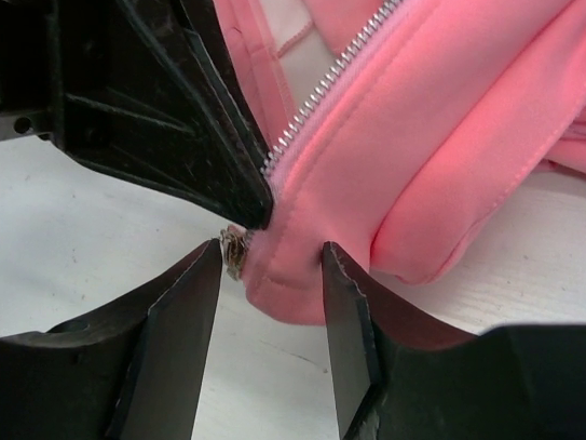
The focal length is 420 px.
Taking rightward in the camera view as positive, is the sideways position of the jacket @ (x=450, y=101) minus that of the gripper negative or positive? Positive.
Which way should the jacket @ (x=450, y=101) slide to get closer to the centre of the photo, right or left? Left.
